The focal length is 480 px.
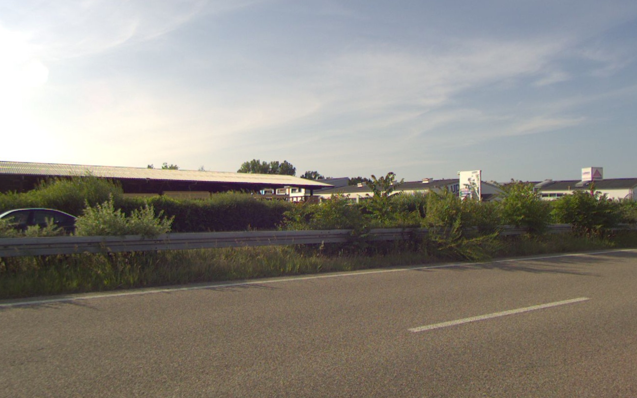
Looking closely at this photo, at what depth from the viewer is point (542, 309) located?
273 inches

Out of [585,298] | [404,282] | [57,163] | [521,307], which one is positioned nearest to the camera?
[521,307]

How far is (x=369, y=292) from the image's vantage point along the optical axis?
780cm

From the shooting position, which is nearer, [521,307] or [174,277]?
[521,307]

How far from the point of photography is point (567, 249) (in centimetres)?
1512

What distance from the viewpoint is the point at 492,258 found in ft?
41.1

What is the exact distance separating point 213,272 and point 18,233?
11.3 feet

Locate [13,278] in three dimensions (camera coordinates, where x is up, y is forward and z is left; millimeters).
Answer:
(-1177, 7110, 4694)

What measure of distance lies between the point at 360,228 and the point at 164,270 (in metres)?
5.41

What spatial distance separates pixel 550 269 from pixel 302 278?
586 cm

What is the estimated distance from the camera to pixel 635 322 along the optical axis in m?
6.39

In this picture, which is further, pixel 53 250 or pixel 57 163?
pixel 57 163

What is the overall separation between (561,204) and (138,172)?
5470 cm

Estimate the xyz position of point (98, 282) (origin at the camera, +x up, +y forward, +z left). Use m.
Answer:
(-1.30, 7.62, 3.59)

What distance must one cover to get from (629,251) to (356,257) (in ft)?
30.7

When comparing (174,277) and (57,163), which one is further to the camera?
(57,163)

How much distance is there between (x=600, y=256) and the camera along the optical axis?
1381 centimetres

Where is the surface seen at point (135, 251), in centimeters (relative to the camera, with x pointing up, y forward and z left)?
(-98, 916, 355)

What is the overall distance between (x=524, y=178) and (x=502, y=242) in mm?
2673

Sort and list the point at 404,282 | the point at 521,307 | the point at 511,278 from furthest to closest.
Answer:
the point at 511,278 → the point at 404,282 → the point at 521,307

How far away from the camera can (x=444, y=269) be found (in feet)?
34.0

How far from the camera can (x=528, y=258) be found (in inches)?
503

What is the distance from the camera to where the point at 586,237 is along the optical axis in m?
17.3
